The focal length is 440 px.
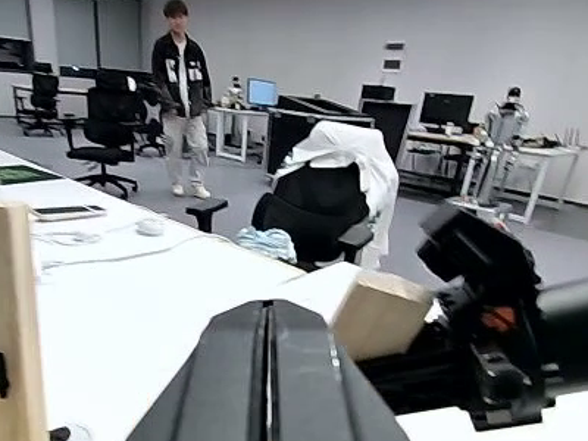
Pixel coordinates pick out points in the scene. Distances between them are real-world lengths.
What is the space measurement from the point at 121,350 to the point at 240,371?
0.517m

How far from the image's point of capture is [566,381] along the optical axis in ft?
0.612

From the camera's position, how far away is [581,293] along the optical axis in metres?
0.193

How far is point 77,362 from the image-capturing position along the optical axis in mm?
489

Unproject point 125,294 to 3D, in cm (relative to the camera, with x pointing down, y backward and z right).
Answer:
(11.5, -66.8, -26.3)

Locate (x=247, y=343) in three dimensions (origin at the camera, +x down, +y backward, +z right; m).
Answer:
(0.022, -0.076, -0.008)

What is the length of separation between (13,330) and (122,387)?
0.247 meters

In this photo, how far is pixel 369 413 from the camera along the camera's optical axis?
6.3 centimetres

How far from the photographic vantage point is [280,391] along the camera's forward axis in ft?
0.210

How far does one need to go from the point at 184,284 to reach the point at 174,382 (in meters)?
0.686

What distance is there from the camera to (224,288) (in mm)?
731

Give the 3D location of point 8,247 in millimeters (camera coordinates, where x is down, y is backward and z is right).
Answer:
(15, -234, -156)

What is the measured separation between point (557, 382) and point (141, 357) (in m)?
0.452

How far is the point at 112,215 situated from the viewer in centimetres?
104.9

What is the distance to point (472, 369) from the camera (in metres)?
0.189

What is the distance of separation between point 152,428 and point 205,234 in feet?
3.078

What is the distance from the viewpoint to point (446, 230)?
0.631 feet
